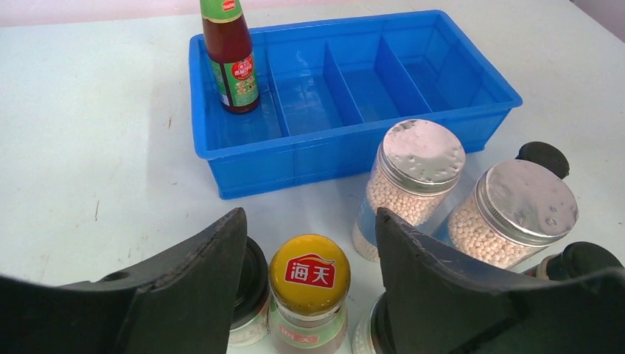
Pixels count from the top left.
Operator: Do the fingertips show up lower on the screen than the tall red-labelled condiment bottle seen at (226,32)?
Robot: Yes
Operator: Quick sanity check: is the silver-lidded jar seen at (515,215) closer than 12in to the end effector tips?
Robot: Yes
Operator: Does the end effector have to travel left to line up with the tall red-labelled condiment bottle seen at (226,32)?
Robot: Yes
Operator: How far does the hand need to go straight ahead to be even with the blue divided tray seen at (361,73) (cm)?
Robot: Approximately 34.8cm
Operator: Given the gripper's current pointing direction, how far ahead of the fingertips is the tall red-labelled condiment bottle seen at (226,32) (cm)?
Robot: Approximately 24.5cm
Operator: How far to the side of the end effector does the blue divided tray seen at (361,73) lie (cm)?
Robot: 7.5cm to the right
